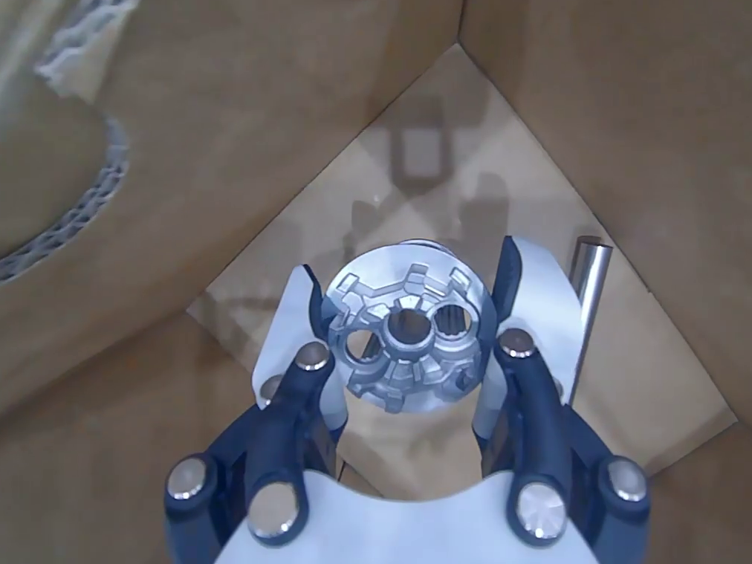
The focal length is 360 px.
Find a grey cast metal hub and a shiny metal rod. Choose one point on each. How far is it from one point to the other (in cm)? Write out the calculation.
Grey cast metal hub: at (409, 293), depth ≈ 10.7 cm
Shiny metal rod: at (591, 255), depth ≈ 19.2 cm
Difference across the image ≈ 9.5 cm
Depth difference = 19.2 - 10.7 = 8.5 cm
Straight-line distance = sqrt(difference across the image^2 + depth difference^2) = sqrt(9.5^2 + 8.5^2) = 12.7 cm
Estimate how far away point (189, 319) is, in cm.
21.2
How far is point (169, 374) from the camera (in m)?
0.180
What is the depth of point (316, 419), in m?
0.080
